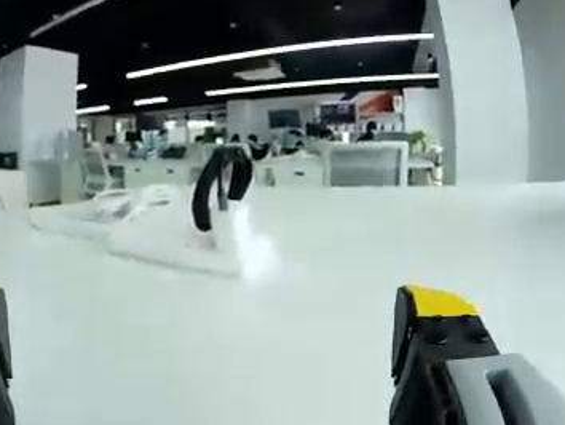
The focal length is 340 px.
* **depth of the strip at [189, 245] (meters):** 0.39
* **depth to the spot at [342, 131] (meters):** 5.32
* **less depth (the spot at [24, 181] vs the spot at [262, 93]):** spot at [24, 181]
